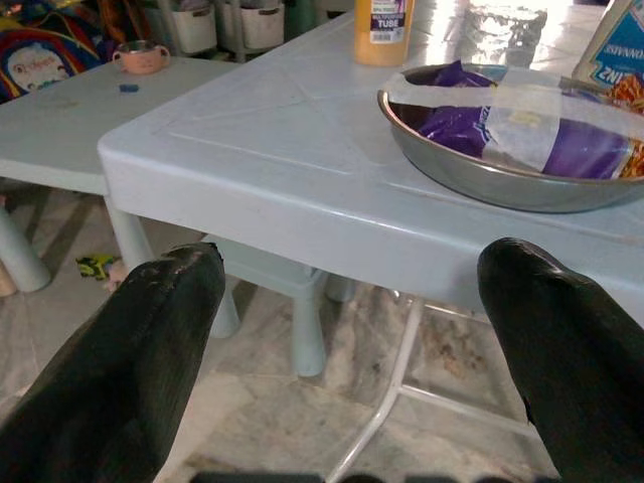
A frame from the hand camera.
(1) Please compute the straight-line distance between point (327,154) and point (214,176). I need it in meters.
Solution: around 0.070m
(2) Can you tell me which is farther away, point (214,176) or point (457,321)?
Solution: point (457,321)
(3) Which is farther out, point (327,154) or point (251,373)?
Solution: point (251,373)
(4) Compute the depth of point (483,31) in camera coordinates. I need it in meters.
Solution: around 0.325m
